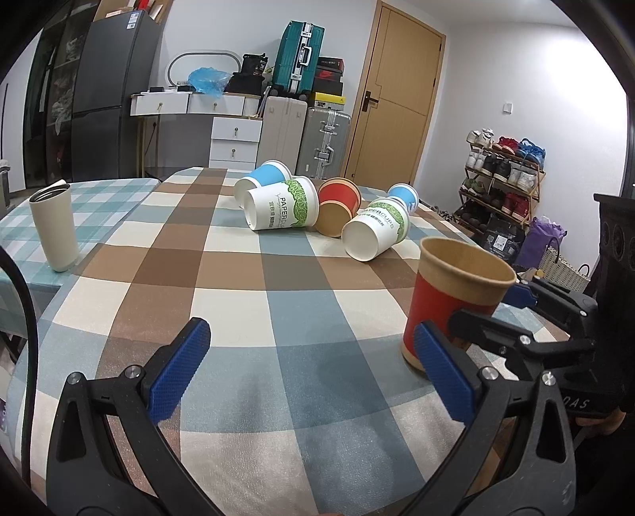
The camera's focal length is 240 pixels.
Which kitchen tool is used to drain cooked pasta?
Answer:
A colander
Any idea how far the spot at pixel (360,334) is from the red cup @ (457,306), in cm? Roughly is fine. Return JSON.
Answer:
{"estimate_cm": 9}
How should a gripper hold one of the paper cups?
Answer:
Gently, so it isn't crushed
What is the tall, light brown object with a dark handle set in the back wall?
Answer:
It is a closed door.
what is distance of the checked tablecloth @ (278,318) to the camera
In cm, please. Roughly is fine. Return JSON.
Answer:
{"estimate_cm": 19}
How far does the spot at pixel (418,395) lie from the point of view of this shot, in cm? Roughly is fine. Return JSON.
Answer:
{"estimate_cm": 15}
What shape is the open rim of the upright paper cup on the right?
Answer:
Round
Which one is more distant from the lens: the spot at pixel (448,108) or the red cup @ (457,306)? Return JSON.
Answer:
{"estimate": "spot at pixel (448,108)"}
